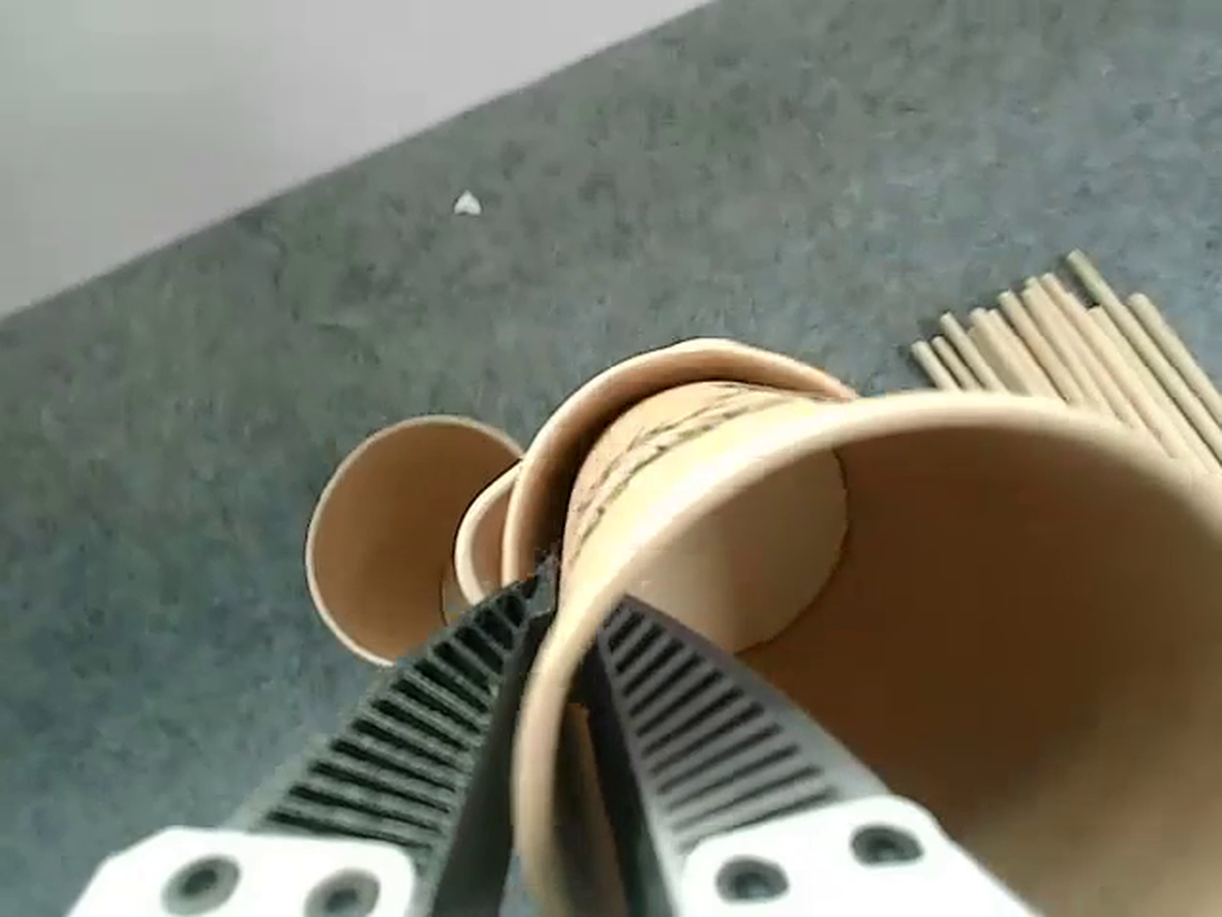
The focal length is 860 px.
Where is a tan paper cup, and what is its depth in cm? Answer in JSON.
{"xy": [396, 497], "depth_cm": 27.4}
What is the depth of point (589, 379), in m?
0.34
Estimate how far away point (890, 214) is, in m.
0.34
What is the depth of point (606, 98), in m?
0.38
